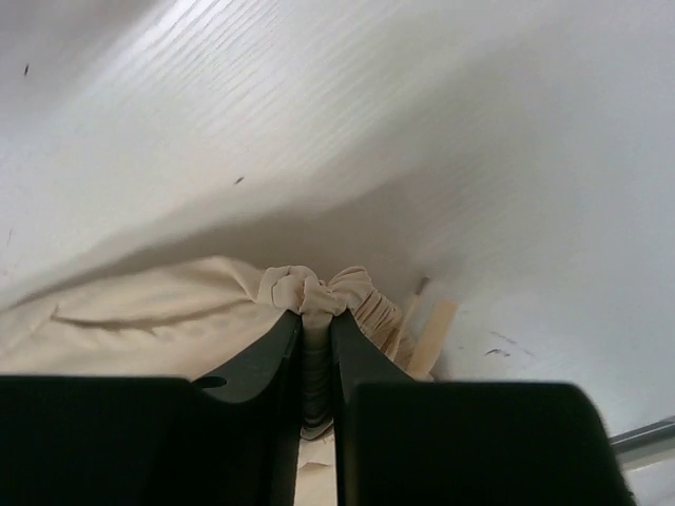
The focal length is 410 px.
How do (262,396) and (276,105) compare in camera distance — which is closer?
(262,396)

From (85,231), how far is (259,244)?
0.09 m

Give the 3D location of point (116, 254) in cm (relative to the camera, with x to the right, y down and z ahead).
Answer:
(-11.4, -0.2, 21.2)

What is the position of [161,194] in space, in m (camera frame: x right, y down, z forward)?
(-0.082, -0.030, 0.192)

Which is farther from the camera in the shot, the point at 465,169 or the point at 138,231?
the point at 138,231

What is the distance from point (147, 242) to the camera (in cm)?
20.7

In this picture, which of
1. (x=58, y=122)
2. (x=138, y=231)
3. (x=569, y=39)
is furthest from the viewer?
(x=138, y=231)

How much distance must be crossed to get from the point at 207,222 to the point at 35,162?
79 mm

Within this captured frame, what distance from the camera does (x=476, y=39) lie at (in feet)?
0.51

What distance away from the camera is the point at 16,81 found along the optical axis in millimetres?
165

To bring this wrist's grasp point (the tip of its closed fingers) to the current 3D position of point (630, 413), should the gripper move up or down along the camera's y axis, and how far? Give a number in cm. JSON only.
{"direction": "down", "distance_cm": 8.8}

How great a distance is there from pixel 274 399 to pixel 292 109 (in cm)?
13.6

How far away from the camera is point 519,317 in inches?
9.12

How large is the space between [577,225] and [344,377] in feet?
0.56

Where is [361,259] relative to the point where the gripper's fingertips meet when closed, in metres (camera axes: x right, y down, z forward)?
(0.018, -0.016, 0.062)

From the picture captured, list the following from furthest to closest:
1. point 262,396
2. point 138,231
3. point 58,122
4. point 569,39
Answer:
point 138,231, point 58,122, point 569,39, point 262,396

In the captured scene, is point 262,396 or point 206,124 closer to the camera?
point 262,396

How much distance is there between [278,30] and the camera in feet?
0.50

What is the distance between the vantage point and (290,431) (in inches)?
3.25

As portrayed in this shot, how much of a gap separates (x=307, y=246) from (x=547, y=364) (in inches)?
6.56

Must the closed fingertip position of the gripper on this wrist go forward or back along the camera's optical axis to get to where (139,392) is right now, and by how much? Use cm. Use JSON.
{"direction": "back", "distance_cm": 11.7}

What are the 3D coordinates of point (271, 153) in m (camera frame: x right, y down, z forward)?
(-0.029, -0.046, 0.180)

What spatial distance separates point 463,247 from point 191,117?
13.9 cm

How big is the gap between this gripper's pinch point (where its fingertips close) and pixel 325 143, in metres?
0.07

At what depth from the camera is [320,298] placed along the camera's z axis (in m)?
0.13

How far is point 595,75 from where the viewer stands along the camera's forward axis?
16.0 cm

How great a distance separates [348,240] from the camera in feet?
0.67
